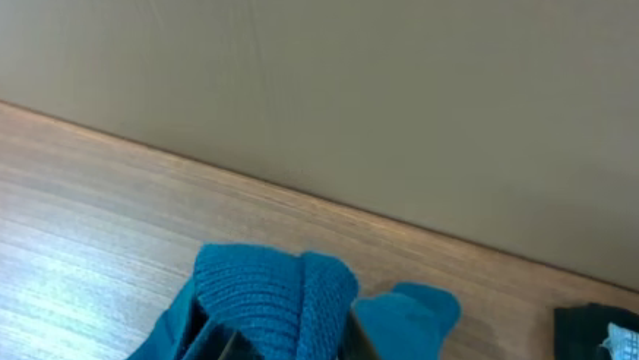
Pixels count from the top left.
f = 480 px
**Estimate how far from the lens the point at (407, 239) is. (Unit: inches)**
21.4

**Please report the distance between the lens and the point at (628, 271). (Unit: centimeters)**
47.8

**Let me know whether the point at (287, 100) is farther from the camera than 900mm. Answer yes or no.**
no

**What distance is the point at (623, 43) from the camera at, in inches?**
10.1

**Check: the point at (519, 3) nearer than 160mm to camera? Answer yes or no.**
no

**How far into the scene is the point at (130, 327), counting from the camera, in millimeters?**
498

